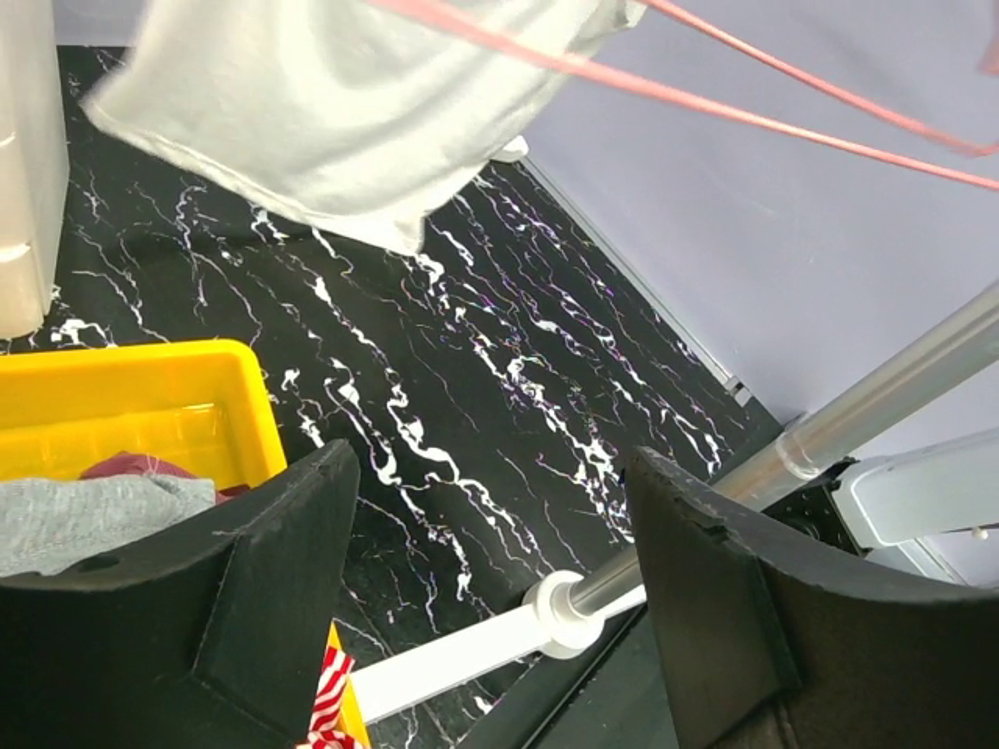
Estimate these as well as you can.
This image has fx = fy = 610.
**Of two statements, 'the grey garment @ (56, 523) is left of the centre' and 'the grey garment @ (56, 523) is right of the centre', which is true, the second or the first?**
the first

**For someone standing in front of the camera and facing it, is the grey garment @ (56, 523) to their right or left?**
right

